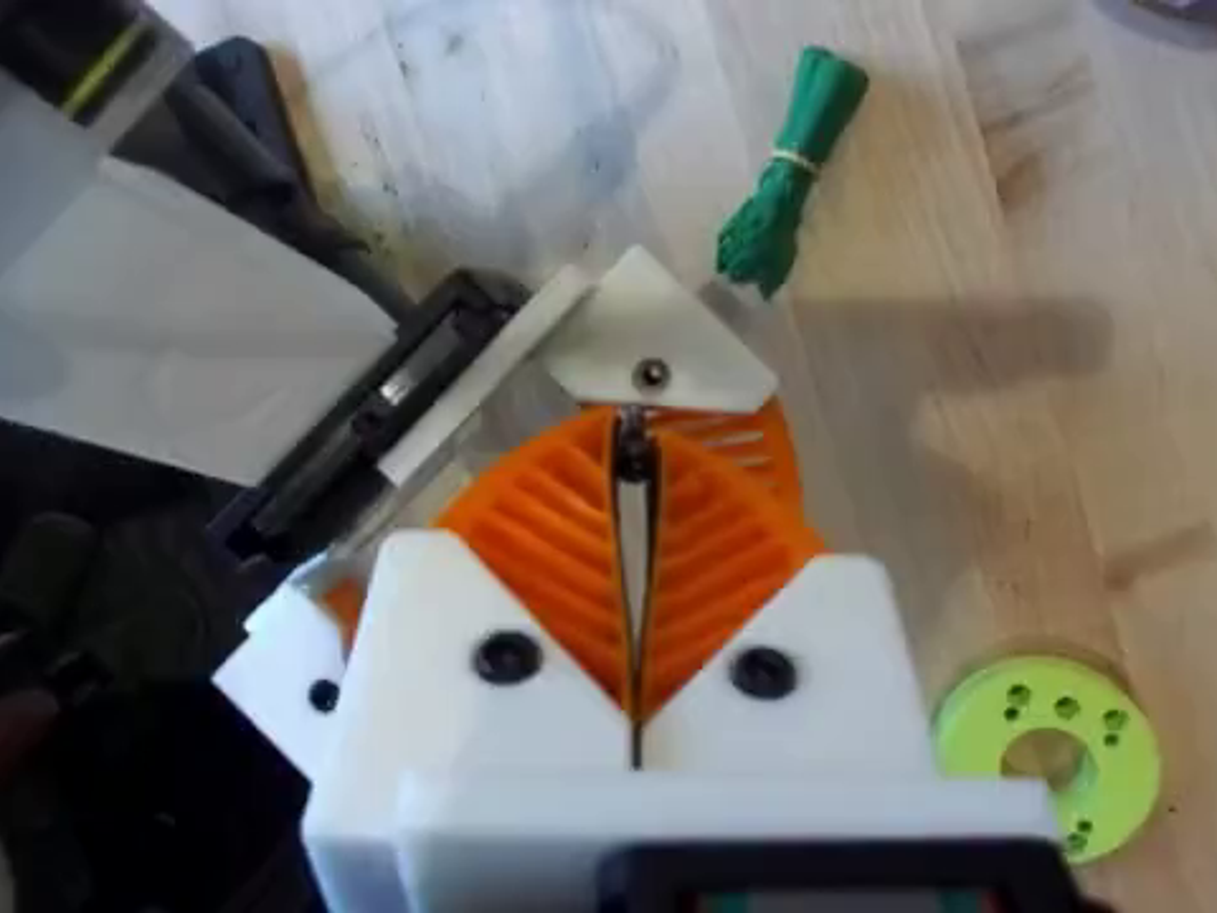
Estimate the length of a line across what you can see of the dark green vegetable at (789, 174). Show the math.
Actual size ≈ 9.6 cm
Edges: (741, 285), (840, 57)
Size in pixels = √((840 - 741)² + (285 - 57)²) = 249 px
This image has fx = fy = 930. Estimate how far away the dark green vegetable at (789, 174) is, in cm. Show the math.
Depth = focal length × actual size / size in pixels = 930 × 9.6 / 249 = 35.9 cm
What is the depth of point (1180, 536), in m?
0.384
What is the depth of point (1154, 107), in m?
0.368
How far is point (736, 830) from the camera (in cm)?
10.6
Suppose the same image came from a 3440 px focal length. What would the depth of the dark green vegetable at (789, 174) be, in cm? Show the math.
Depth = focal length × actual size / size in pixels = 3440 × 9.6 / 249 = 132.6 cm
